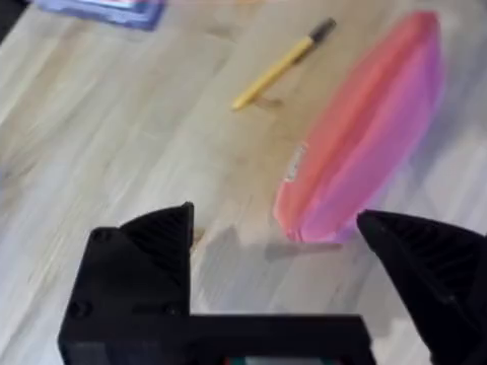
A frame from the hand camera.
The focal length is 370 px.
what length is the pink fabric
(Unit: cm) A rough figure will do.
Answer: Approx. 21 centimetres
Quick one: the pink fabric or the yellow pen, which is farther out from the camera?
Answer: The yellow pen
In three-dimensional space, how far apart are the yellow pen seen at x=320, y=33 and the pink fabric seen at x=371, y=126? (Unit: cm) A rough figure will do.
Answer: Approx. 16 centimetres
